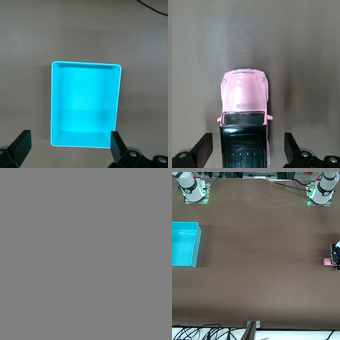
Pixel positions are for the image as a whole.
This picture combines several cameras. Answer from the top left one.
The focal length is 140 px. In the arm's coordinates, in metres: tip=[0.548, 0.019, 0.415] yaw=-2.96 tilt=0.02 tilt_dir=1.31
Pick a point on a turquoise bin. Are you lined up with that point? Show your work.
Turquoise bin: at (85, 105)
Spot straight below the gripper: (78, 86)
Gap right in the image ~ 0.028 m
Gap up in the image ~ -0.078 m
Image right, in the arm's axes = (cos(yaw), sin(yaw)) = (cos(-2.96), sin(-2.96)) = (-0.984, -0.181)
Image up, in the arm's axes = (-sin(yaw), cos(yaw)) = (0.181, -0.984)
Move = gap right * image right + gap up * image up = 0.028 * (-0.984, -0.181) + (-0.078) * (0.181, -0.984) = (-0.042, 0.072) m
Goal = tip + move = (0.548, 0.019) + (-0.042, 0.072) = (0.506, 0.091) m
Length of the move = sqrt((-0.042)**2 + 0.072**2) = 0.083 m
Lined up (within 0.02 m)? 0.083 >= 0.02, so no
